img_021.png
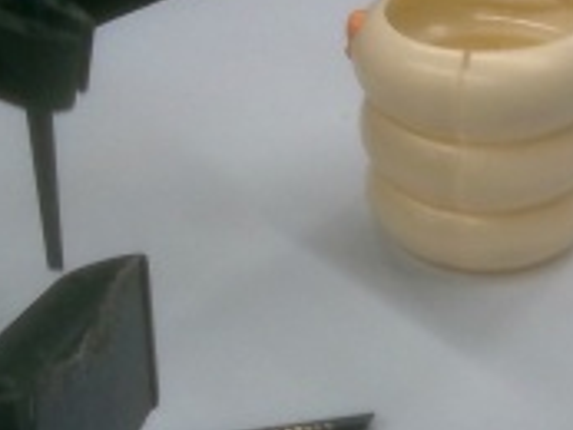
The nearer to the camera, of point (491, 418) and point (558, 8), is point (491, 418).
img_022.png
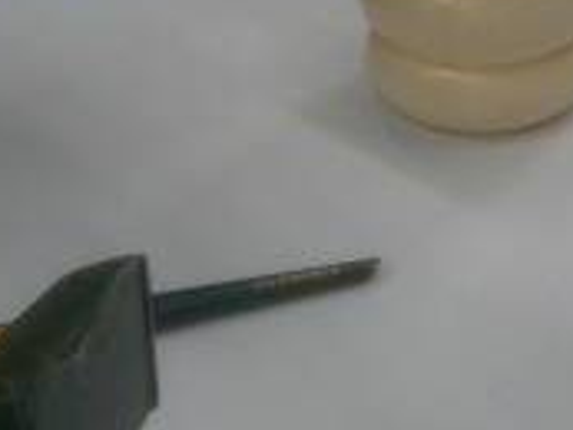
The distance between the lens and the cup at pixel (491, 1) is 10.1 in.
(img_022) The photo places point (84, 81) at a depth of 15.5 in.
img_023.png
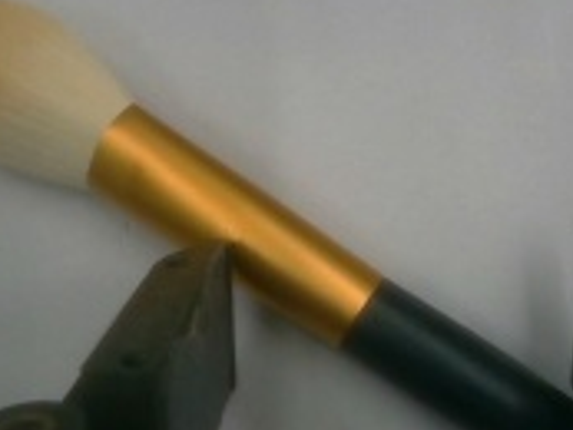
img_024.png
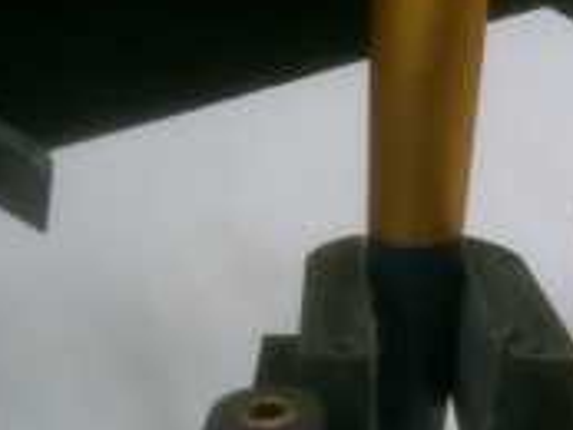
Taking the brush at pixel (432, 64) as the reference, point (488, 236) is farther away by 10.5 in.
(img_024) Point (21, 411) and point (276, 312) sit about 4.4 in from each other.
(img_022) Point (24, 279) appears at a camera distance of 11.2 in.
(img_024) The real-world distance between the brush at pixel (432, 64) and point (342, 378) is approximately 1.3 in.
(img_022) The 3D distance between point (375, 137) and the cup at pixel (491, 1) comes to 3.1 in.
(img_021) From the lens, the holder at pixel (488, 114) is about 9.5 in away.
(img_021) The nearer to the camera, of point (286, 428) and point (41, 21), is point (41, 21).
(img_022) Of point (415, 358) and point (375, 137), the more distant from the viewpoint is point (375, 137).
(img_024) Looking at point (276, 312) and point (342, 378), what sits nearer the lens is point (342, 378).
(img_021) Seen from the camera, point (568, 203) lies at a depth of 10.9 in.
